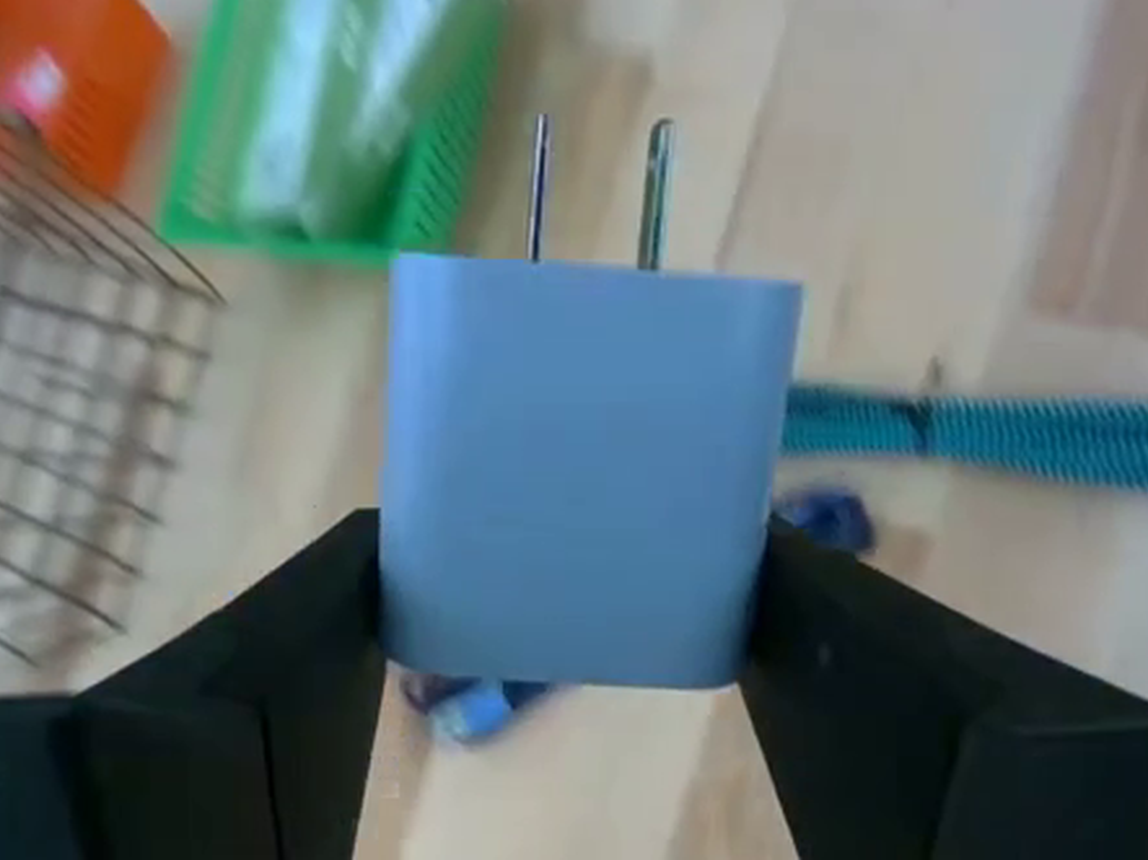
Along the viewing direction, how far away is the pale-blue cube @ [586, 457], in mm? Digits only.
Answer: 88
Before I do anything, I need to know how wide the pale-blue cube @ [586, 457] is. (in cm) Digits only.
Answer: 4
